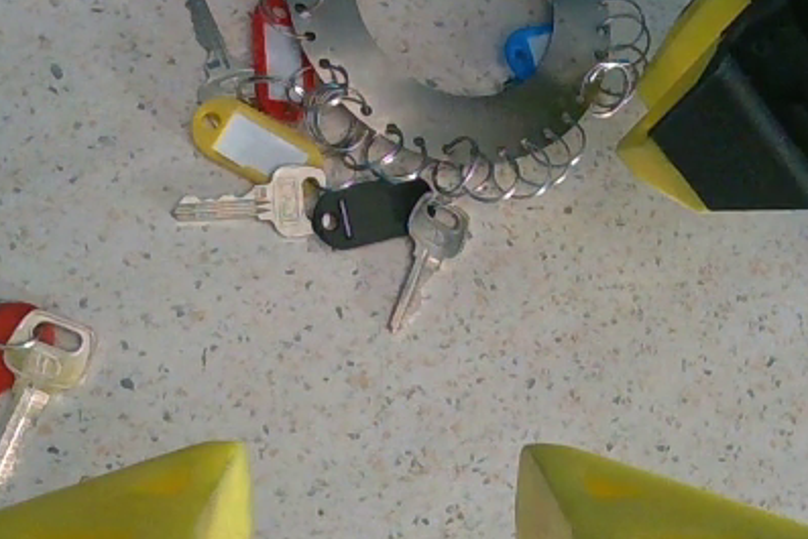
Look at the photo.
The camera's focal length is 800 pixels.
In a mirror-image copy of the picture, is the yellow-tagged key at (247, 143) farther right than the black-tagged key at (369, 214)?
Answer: Yes
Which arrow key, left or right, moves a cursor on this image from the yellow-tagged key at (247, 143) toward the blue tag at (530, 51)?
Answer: Right
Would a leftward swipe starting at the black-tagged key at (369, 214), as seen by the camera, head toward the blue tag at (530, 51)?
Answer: No
